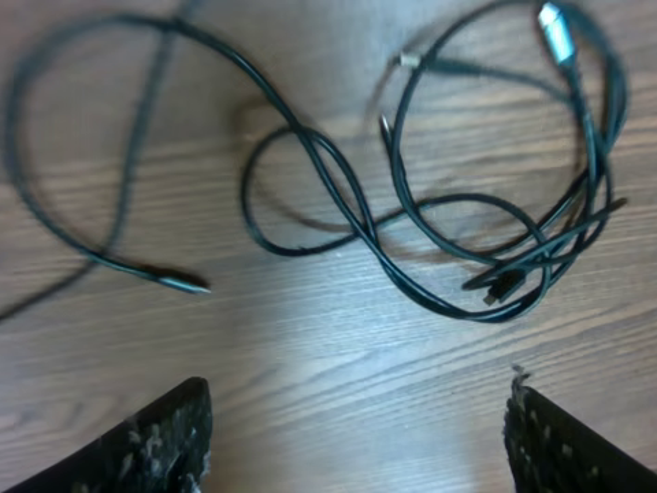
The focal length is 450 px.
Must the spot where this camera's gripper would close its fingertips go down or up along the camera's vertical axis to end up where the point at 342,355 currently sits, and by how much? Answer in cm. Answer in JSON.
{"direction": "down", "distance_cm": 4.3}

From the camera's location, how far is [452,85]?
238 mm

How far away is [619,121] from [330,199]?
17.5 centimetres

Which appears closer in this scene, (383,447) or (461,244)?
(461,244)

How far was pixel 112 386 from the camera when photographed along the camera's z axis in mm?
325

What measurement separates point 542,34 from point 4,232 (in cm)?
32.4

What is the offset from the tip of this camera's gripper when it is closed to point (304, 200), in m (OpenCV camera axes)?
(-0.021, -0.061, 0.172)

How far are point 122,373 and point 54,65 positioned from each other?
199 millimetres

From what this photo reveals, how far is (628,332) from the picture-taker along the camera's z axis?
0.313 meters

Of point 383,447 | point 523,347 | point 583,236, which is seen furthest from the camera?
point 383,447

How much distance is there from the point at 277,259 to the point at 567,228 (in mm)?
187

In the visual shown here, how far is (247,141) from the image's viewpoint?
25.2 centimetres

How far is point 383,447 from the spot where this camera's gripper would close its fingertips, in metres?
0.296

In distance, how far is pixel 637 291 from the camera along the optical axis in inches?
11.70

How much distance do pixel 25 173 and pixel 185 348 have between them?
14.1 centimetres

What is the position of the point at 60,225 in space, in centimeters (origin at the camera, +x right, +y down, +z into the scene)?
(-15.6, -1.2, 27.3)

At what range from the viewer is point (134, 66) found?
0.772 ft

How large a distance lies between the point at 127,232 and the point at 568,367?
32.4 centimetres

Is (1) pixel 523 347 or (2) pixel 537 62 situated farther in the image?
(1) pixel 523 347

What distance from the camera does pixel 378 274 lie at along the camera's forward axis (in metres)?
0.289

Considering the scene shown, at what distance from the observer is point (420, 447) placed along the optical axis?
0.359m

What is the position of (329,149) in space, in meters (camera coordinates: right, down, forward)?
(0.001, -0.055, 0.253)

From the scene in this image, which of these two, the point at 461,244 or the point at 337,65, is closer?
the point at 337,65

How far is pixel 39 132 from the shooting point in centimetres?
24.9

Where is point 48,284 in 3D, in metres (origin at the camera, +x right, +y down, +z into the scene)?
(-0.173, 0.023, 0.289)

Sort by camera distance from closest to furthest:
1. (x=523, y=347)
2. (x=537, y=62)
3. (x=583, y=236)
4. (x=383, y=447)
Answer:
(x=537, y=62)
(x=583, y=236)
(x=523, y=347)
(x=383, y=447)

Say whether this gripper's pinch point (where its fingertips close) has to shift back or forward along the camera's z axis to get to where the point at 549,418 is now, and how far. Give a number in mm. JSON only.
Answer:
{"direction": "back", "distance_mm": 22}
